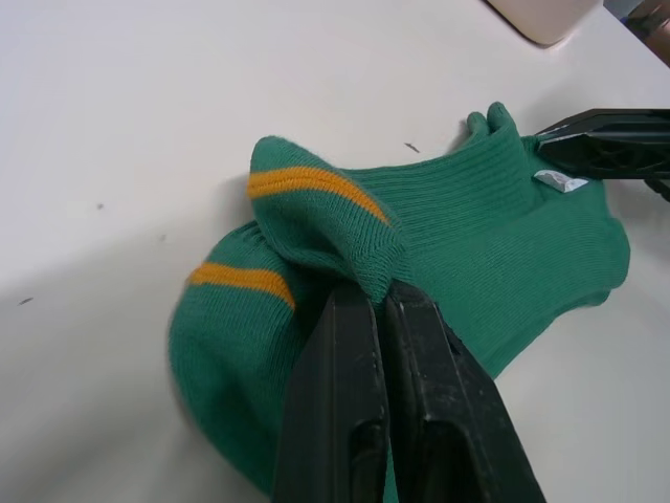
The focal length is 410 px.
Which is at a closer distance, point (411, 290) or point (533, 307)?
point (411, 290)

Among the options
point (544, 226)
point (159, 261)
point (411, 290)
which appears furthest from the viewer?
point (544, 226)

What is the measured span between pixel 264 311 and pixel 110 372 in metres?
0.042

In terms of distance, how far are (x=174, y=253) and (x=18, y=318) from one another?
0.040 metres

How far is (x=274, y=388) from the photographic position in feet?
0.292

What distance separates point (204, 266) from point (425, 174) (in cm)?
8.8

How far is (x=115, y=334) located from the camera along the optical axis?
0.103 meters

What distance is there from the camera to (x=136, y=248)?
0.115 m

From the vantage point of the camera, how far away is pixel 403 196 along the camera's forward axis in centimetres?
14.5

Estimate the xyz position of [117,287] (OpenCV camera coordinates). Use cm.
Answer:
(-5.7, 1.0, 10.8)

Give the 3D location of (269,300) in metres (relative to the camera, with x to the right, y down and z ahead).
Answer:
(-0.015, 0.011, 0.095)

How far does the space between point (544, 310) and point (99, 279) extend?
15.1 centimetres

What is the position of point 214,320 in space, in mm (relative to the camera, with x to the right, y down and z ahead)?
(-27, 16, 93)

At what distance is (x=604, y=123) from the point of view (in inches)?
7.87

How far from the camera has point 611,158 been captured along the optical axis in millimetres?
201

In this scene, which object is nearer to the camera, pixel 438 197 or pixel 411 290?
pixel 411 290

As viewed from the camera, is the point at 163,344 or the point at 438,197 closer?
the point at 163,344

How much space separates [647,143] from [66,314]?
0.243 metres

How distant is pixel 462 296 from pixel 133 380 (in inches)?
3.91

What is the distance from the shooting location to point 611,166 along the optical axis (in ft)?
0.669

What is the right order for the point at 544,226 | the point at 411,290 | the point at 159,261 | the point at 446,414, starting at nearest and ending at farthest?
the point at 446,414 < the point at 411,290 < the point at 159,261 < the point at 544,226

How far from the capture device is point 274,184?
101 millimetres

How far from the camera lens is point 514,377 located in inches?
6.24
